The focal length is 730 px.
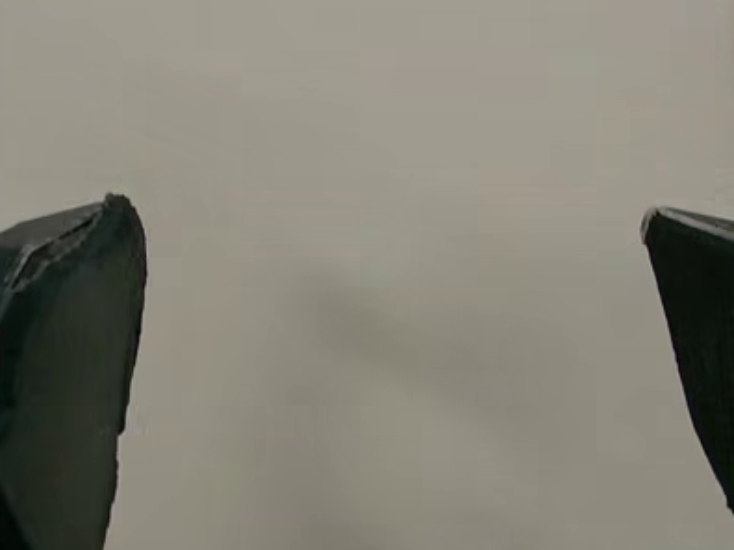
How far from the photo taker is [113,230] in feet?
0.28

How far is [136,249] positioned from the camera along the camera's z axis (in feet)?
0.31

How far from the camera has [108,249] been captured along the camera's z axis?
8.2 cm

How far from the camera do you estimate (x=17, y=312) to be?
6.2 cm

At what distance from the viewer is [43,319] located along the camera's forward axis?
6.4 centimetres
